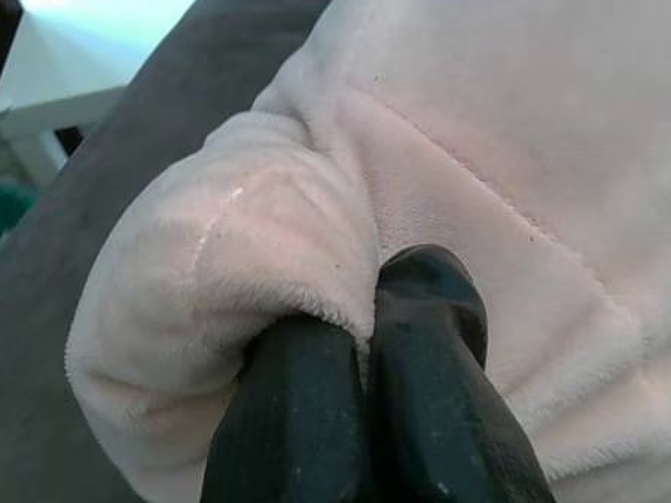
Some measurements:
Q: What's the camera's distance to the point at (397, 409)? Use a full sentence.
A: Along the camera's viewing axis, the point at (397, 409) is 6.3 cm out.
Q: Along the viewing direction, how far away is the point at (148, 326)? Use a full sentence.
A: The range from the camera to the point at (148, 326) is 7.8 cm.
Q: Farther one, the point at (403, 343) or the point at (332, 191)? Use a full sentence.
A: Comparing how far the point at (403, 343) and the point at (332, 191) are from the camera, the farther is the point at (332, 191).
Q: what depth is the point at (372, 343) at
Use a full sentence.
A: The image puts the point at (372, 343) at a depth of 7.2 cm.
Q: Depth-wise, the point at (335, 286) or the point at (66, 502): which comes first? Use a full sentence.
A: Of the point at (335, 286) and the point at (66, 502), the camera is closer to the point at (335, 286).
